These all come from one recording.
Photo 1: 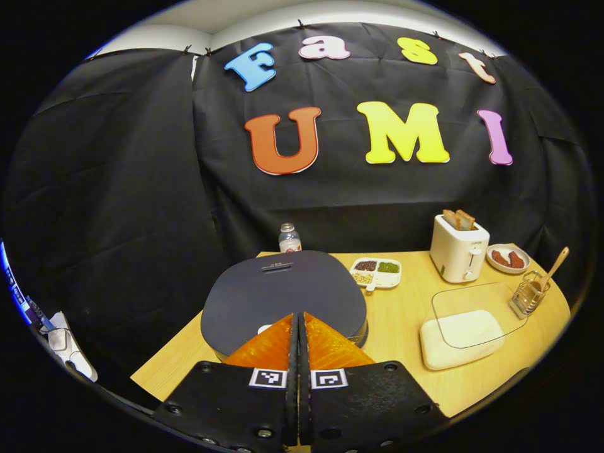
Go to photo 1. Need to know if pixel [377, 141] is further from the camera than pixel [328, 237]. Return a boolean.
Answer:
False
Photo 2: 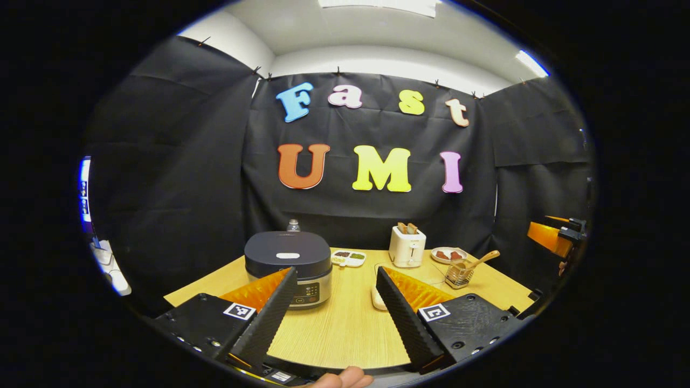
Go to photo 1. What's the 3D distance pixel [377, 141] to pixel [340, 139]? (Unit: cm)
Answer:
13.4 cm.
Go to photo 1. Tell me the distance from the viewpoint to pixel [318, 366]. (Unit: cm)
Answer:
7.2 cm.
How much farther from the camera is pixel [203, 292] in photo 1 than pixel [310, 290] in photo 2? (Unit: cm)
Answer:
47.9 cm.
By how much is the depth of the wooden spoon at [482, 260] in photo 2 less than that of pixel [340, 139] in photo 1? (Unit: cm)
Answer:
28.6 cm.
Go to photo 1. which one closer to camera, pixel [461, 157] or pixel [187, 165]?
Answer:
Pixel [461, 157].
